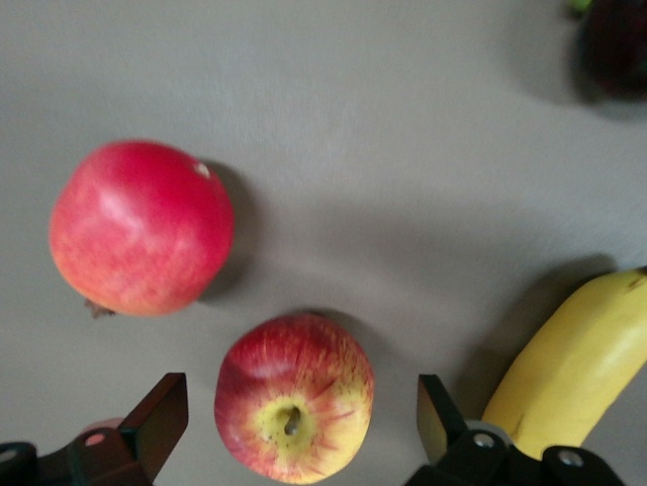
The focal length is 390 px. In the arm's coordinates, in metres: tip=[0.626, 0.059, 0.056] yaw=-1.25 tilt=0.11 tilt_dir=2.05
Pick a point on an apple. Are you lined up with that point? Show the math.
Apple: pixel (293, 405)
Spot straight below the gripper: (302, 395)
Error right in the picture: about -0.003 m
Error up in the picture: about -0.002 m
Picture right, in the arm's axes = (cos(yaw), sin(yaw)) = (cos(-1.25), sin(-1.25)) = (0.315, -0.949)
Picture up, in the arm's axes = (-sin(yaw), cos(yaw)) = (0.949, 0.315)
Move = error right * picture right + error up * picture up = -0.003 * (0.315, -0.949) + (-0.002) * (0.949, 0.315) = (-0.003, 0.002) m
Target = tip + move = (0.626, 0.059) + (-0.003, 0.002) = (0.623, 0.061) m
Distance to move = sqrt((-0.003)^2 + 0.002^2) = 0.004 m
Lined up (within 0.02 m)? 0.004 < 0.02, so yes
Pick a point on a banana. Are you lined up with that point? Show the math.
Banana: pixel (587, 351)
Spot straight below the gripper: (302, 395)
Error right in the picture: about 0.123 m
Error up in the picture: about 0.014 m
Picture right, in the arm's axes = (cos(yaw), sin(yaw)) = (cos(-1.25), sin(-1.25)) = (0.315, -0.949)
Picture up, in the arm's axes = (-sin(yaw), cos(yaw)) = (0.949, 0.315)
Move = error right * picture right + error up * picture up = 0.123 * (0.315, -0.949) + 0.014 * (0.949, 0.315) = (0.052, -0.112) m
Target = tip + move = (0.626, 0.059) + (0.052, -0.112) = (0.678, -0.053) m
Distance to move = sqrt(0.052^2 + (-0.112)^2) = 0.123 m
Lined up (within 0.02 m)? 0.123 >= 0.02, so no
